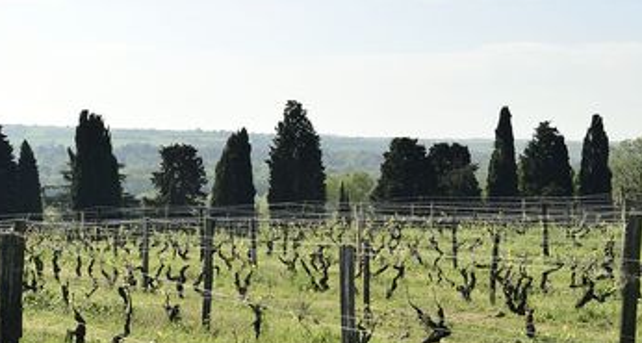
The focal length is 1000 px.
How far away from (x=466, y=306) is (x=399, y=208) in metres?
39.1

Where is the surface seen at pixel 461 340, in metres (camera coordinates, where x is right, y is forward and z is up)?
(2.08, 14.55, -2.50)

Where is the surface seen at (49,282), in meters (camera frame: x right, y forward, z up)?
(-6.84, 25.61, -2.83)

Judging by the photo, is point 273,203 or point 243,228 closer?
point 243,228

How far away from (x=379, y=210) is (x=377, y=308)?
37.9 m

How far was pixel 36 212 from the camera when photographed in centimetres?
6538

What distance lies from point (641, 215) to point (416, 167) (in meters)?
52.2

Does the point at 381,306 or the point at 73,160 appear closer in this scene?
the point at 381,306

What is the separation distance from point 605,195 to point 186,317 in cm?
4721

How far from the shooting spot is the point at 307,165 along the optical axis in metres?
60.3

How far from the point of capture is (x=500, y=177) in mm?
61212

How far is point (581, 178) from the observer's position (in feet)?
206

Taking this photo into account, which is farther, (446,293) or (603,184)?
(603,184)

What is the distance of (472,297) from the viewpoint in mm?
19670

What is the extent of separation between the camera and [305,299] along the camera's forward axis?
20.0 metres

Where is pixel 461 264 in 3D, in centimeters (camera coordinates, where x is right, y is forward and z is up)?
(356, 2506, -235)

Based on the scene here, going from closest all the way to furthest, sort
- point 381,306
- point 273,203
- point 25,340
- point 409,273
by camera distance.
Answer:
point 25,340 < point 381,306 < point 409,273 < point 273,203

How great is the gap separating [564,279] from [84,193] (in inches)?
1674

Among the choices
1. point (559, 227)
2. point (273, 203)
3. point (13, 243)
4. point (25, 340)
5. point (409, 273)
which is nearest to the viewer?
point (13, 243)

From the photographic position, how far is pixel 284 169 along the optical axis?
59.8 m

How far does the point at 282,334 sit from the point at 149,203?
49.8 m

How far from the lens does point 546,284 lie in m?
20.0

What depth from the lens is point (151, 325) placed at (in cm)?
1672
